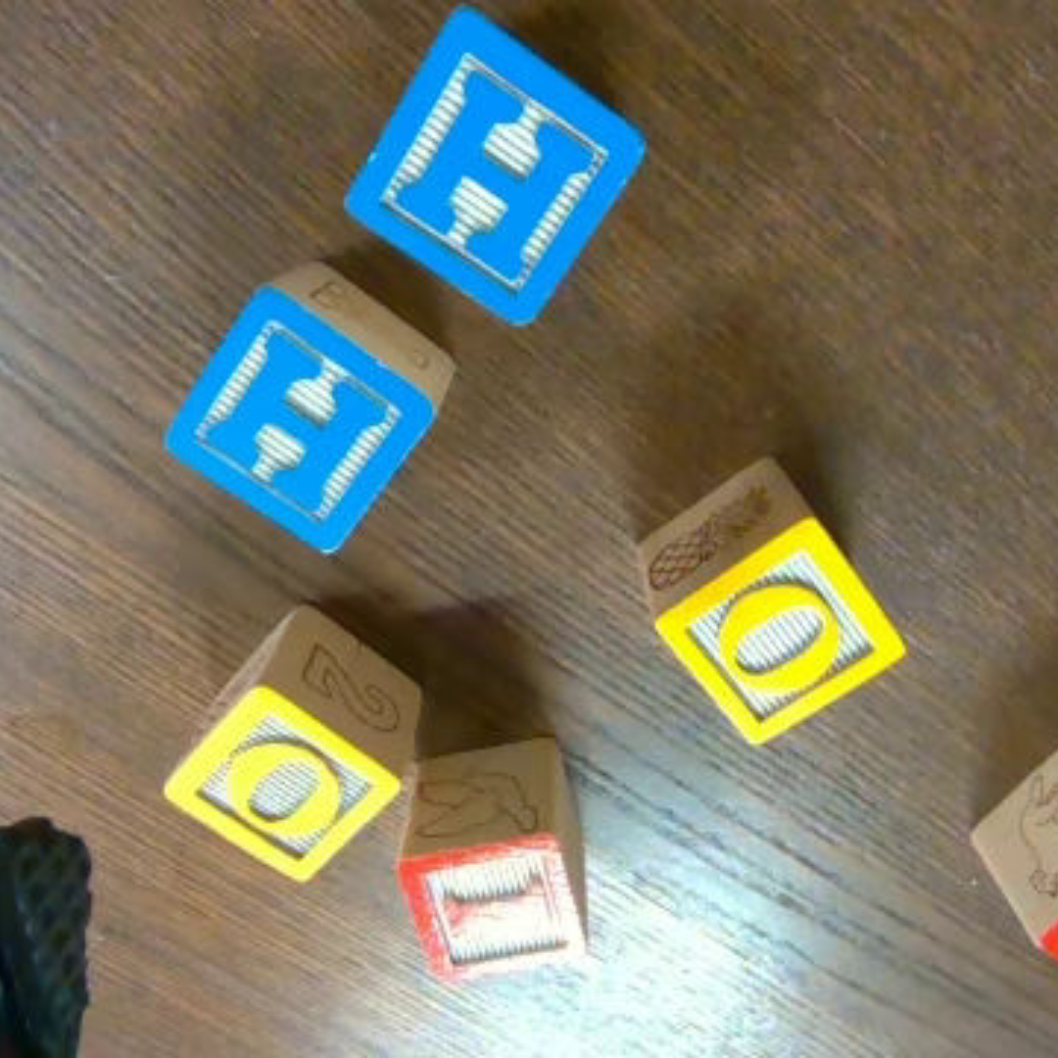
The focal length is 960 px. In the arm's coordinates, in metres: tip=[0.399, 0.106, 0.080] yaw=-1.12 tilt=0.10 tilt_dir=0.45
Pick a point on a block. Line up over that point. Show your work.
Block: at (506, 157)
Going straight down, the gripper lands at: (553, 548)
Error right in the image: about -0.006 m
Error up in the image: about 0.067 m
Image right, in the arm's axes = (cos(yaw), sin(yaw)) = (cos(-1.12), sin(-1.12)) = (0.436, -0.900)
Image up, in the arm's axes = (-sin(yaw), cos(yaw)) = (0.900, 0.436)
Move = error right * image right + error up * image up = -0.006 * (0.436, -0.900) + 0.067 * (0.900, 0.436) = (0.058, 0.035) m
Target = tip + move = (0.399, 0.106) + (0.058, 0.035) = (0.457, 0.141) m
Distance to move = sqrt(0.058^2 + 0.035^2) = 0.068 m
Lined up already (within 0.02 m)? 0.068 >= 0.02, so no
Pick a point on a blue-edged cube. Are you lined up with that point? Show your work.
Blue-edged cube: at (315, 395)
Going straight down, the gripper lands at: (553, 548)
Error right in the image: about -0.034 m
Error up in the image: about 0.035 m
Image right, in the arm's axes = (cos(yaw), sin(yaw)) = (cos(-1.12), sin(-1.12)) = (0.436, -0.900)
Image up, in the arm's axes = (-sin(yaw), cos(yaw)) = (0.900, 0.436)
Move = error right * image right + error up * image up = -0.034 * (0.436, -0.900) + 0.035 * (0.900, 0.436) = (0.017, 0.046) m
Target = tip + move = (0.399, 0.106) + (0.017, 0.046) = (0.416, 0.152) m
Distance to move = sqrt(0.017^2 + 0.046^2) = 0.049 m
Lined up (within 0.02 m)? 0.049 >= 0.02, so no
